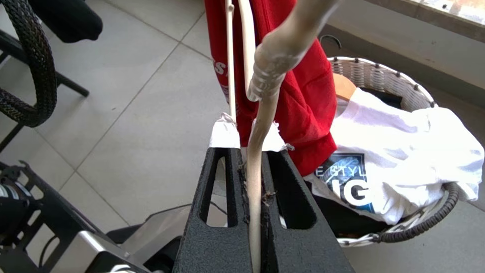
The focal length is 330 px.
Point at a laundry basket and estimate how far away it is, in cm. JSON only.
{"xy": [374, 77], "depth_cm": 63.9}
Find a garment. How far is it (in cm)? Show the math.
Location: (407, 152)
Endpoints: (383, 221), (408, 112)
Span in pixels = √((408 - 383)² + (221 - 112)²) = 112 px
True span ≈ 19.1 cm
Distance from the camera = focal length × true span / span in pixels = 330 × 19.1 / 112 = 56.3 cm
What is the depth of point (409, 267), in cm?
77.9
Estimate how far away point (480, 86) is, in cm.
79.6
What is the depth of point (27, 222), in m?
0.578
